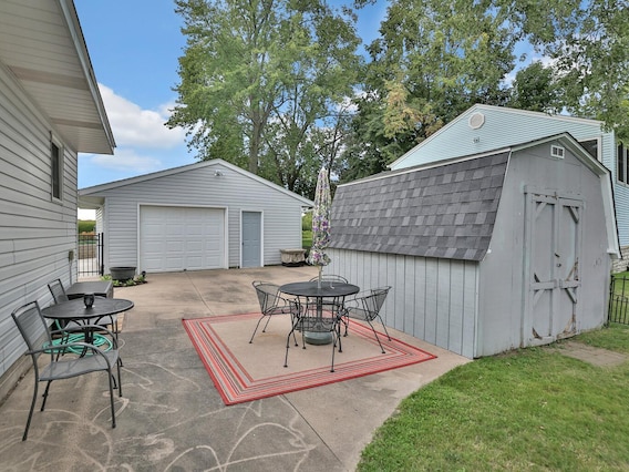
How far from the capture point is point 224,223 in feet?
40.0

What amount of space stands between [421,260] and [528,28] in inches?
243

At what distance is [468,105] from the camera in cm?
1663

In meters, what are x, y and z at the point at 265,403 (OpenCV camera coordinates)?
(-0.43, 1.45, 2.95)

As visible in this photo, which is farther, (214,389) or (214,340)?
(214,340)

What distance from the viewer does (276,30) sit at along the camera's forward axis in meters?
18.4

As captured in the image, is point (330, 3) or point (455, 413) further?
point (330, 3)

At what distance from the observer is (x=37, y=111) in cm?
443

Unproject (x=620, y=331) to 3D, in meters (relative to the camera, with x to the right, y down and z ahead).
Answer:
(4.93, 1.54, 5.46)

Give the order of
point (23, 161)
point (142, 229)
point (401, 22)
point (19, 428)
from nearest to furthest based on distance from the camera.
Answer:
point (19, 428) → point (23, 161) → point (142, 229) → point (401, 22)

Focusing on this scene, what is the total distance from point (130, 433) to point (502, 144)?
1213cm

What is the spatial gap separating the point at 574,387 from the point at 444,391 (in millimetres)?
1398

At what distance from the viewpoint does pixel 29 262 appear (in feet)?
13.2

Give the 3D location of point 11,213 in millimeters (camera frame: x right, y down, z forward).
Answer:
(-3101, -234, 3515)

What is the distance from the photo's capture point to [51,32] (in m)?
2.74

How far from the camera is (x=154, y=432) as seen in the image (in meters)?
2.52

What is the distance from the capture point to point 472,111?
11852mm

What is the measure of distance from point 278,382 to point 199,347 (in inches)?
58.3

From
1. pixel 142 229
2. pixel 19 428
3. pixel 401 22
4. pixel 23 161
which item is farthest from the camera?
pixel 401 22

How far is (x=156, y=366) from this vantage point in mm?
3749

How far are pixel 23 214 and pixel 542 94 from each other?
19.4 metres

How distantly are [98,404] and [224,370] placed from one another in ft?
3.75

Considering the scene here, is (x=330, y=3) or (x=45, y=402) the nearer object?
(x=45, y=402)
